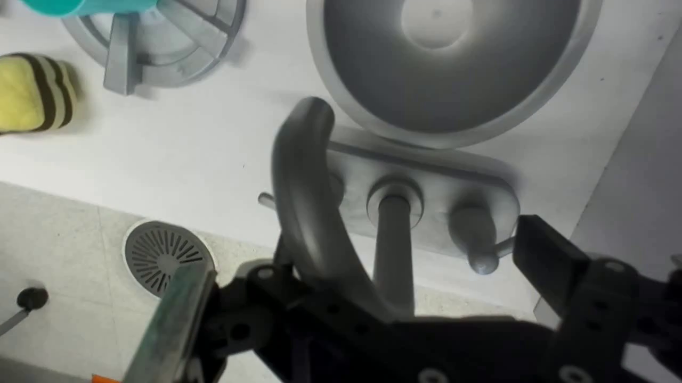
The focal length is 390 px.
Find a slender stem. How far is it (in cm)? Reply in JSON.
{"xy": [395, 252], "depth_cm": 21.0}
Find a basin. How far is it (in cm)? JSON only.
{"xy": [453, 140], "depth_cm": 26.7}
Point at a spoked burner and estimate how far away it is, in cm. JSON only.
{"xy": [195, 27], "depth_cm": 26.1}
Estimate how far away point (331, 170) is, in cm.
28.8
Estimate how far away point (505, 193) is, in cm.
26.4
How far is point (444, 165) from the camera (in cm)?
28.3
